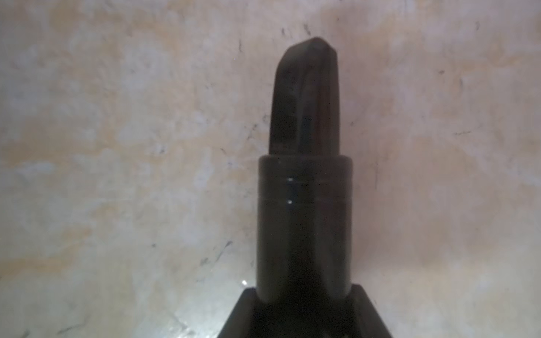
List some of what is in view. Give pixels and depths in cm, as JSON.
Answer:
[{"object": "black microphone", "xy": [303, 218], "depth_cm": 6.9}]

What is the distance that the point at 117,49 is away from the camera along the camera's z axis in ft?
0.412

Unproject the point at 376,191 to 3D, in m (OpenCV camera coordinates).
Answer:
(0.052, 0.010, 0.115)

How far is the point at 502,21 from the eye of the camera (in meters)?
0.107

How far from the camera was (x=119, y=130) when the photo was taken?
0.127m

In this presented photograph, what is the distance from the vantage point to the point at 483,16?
0.353 feet

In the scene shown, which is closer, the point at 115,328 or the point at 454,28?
the point at 454,28

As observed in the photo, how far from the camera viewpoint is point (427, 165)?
0.367 feet

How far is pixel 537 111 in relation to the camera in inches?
4.17

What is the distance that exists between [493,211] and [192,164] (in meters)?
0.148

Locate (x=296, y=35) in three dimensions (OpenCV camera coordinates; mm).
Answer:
(13, -59, 117)

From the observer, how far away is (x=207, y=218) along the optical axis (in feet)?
0.406

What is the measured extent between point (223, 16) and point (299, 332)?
124 millimetres

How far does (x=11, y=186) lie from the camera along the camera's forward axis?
0.437 feet

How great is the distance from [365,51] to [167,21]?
9.4cm
